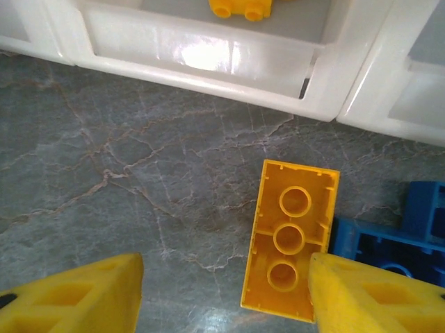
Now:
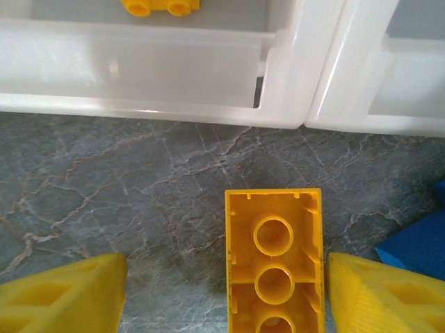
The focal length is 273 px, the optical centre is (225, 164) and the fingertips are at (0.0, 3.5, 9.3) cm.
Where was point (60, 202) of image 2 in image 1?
[134, 150]
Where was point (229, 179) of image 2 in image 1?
[268, 156]
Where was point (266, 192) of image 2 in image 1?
[296, 167]
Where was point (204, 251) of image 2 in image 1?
[237, 210]
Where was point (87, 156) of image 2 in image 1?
[161, 119]
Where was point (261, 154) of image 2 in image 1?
[297, 141]
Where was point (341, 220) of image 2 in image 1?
[354, 207]
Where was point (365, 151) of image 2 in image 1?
[386, 154]
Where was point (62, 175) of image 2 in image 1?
[139, 130]
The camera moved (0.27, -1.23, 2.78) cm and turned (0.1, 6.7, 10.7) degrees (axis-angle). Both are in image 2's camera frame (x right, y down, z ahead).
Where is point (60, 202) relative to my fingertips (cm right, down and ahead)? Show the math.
Same point in image 1: (134, 150)
Lens distortion: small
Without the rotation = (134, 150) rotated by (-0.1, -6.7, -10.7) degrees = (96, 171)
Shift in x = 96 - 60 = 36 px
Pixels from centre = 96 - 225 = -129 px
Depth = (focal length · move right - pixels from centre · move ahead) / shift = (273 · 0.27 - (-129) · 2.78) / 36 = (73.71 - (-358.62)) / 36 = 432.33 / 36 = 12.0 cm
Right of the camera = (x - centre x) · depth / focal length = (60 - 225) · 12.0 / 273 = -7.3 cm
Down from the camera = (y - centre y) · depth / focal length = (202 - 164) · 12.0 / 273 = 1.7 cm
Offset = (right, down, depth) - fingertips = (-7.3, 1.7, 12.0) - (0.0, 3.5, 9.3) = (-7.3, -1.8, 2.7) cm
If I closed now, would that point be between the fingertips? no
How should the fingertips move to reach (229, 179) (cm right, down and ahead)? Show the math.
Same point in image 1: (268, 156)
Lens distortion: small
Without the rotation = (268, 156) rotated by (-0.1, -6.7, -10.7) degrees = (234, 152)
Shift in y = 152 - 179 = -27 px
Pixels from centre = 152 - 164 = -12 px
Depth = (focal length · move down - pixels from centre · move ahead) / shift = (273 · (-1.23) - (-12) · 2.78) / (-27) = (-335.79 - (-33.36)) / (-27) = -302.43 / (-27) = 11.2 cm
Right of the camera = (x - centre x) · depth / focal length = (229 - 225) · 11.2 / 273 = 0.2 cm
Down from the camera = (y - centre y) · depth / focal length = (179 - 164) · 11.2 / 273 = 0.6 cm
Offset = (right, down, depth) - fingertips = (0.2, 0.6, 11.2) - (0.0, 3.5, 9.3) = (0.2, -2.9, 1.9) cm
If I closed now, would that point be between the fingertips? no
